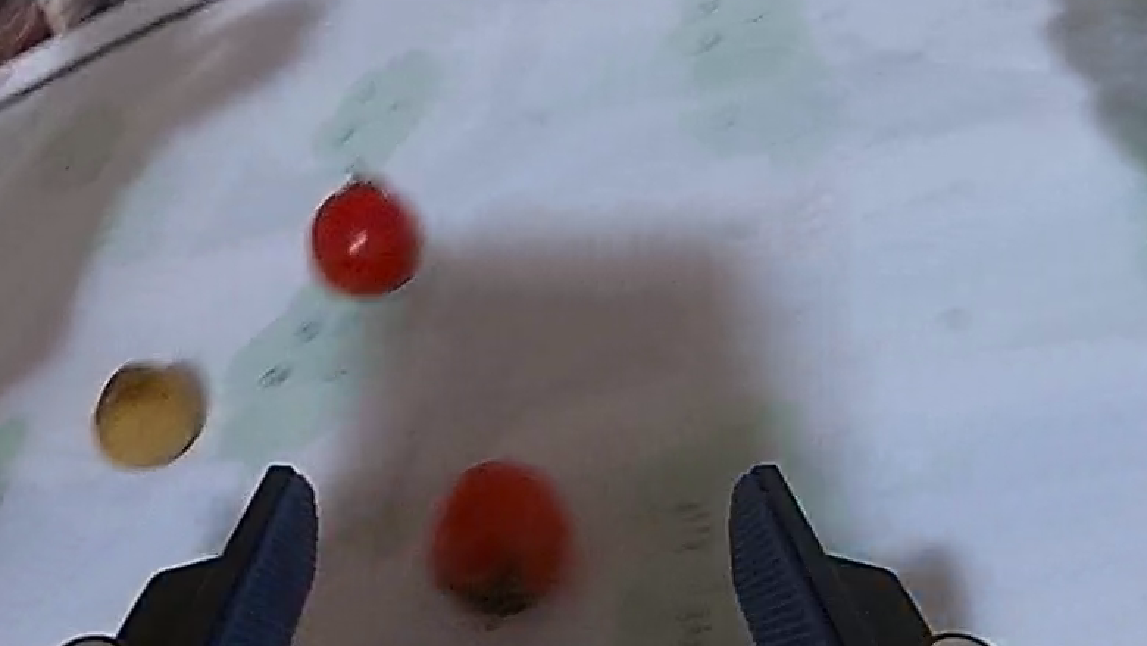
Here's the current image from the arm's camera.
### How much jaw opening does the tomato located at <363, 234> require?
approximately 0.027 m

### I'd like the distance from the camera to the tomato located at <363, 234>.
approximately 0.225 m

